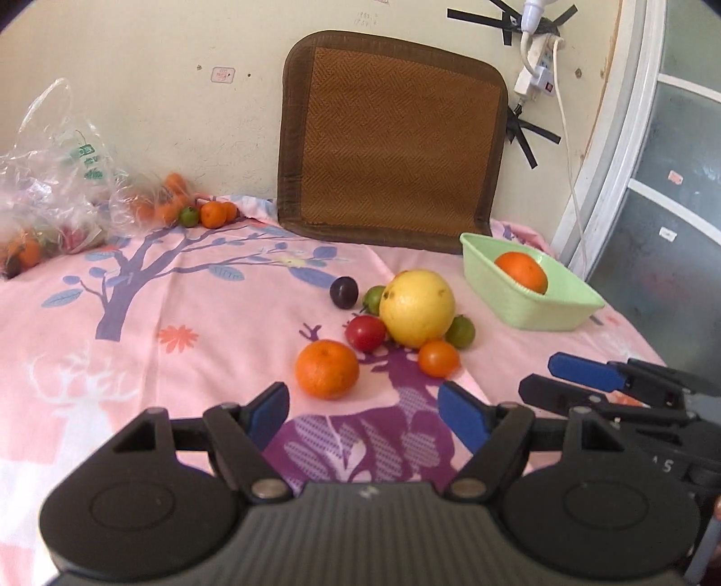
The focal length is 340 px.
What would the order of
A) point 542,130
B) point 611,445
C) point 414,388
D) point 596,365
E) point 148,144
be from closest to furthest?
point 611,445, point 596,365, point 414,388, point 148,144, point 542,130

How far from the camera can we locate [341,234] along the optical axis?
47.4cm

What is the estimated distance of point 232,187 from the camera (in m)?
0.471

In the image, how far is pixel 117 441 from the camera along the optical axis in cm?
6.4

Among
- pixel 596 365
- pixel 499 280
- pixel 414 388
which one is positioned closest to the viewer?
pixel 596 365

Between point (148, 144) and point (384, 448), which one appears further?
point (148, 144)

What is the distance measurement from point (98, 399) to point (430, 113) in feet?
1.827

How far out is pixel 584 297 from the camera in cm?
39.4

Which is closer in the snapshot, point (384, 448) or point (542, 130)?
point (384, 448)

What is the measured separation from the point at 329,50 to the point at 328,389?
1.494 ft

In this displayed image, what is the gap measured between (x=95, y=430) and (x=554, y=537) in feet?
0.721

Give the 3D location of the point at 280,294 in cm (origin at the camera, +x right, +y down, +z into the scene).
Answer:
(-8.2, -1.4, 30.5)

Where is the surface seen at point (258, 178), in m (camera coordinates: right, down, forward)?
(-0.171, -0.205, 0.476)

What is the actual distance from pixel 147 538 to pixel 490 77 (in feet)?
2.131

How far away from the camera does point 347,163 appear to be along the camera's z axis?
1.596 feet

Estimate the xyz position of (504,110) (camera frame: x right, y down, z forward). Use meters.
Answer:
(0.247, -0.362, 0.495)

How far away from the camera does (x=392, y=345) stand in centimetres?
28.1

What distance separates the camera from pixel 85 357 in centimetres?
17.7

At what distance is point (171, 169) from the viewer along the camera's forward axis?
1.372ft

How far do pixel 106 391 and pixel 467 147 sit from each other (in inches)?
23.28

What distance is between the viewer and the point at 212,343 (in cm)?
22.9

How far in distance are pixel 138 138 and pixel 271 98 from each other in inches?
8.42

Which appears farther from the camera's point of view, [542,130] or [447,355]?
[542,130]
